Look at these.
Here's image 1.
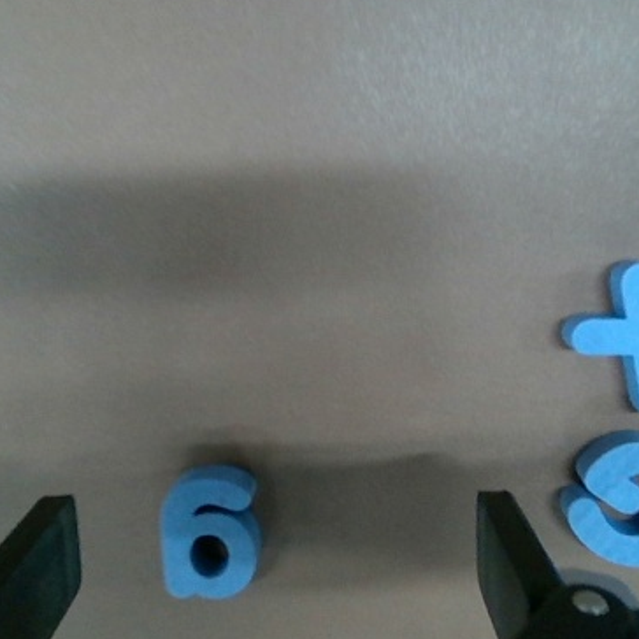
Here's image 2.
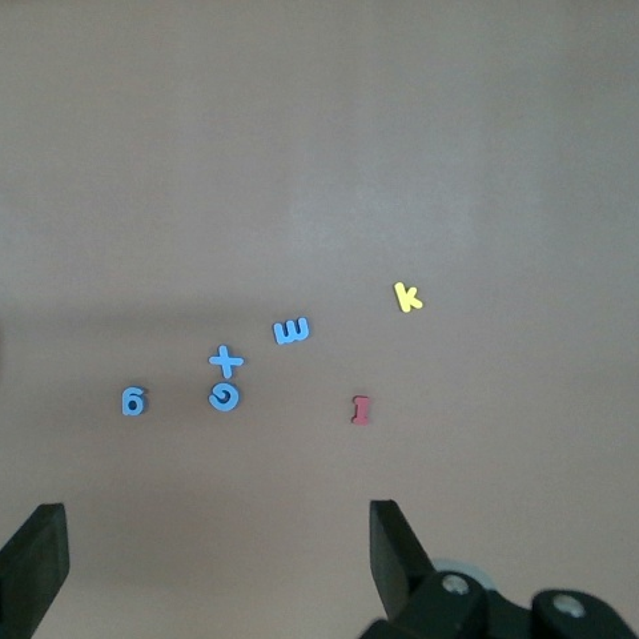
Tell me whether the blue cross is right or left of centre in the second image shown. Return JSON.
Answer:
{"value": "left"}
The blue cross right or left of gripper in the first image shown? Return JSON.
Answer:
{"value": "right"}
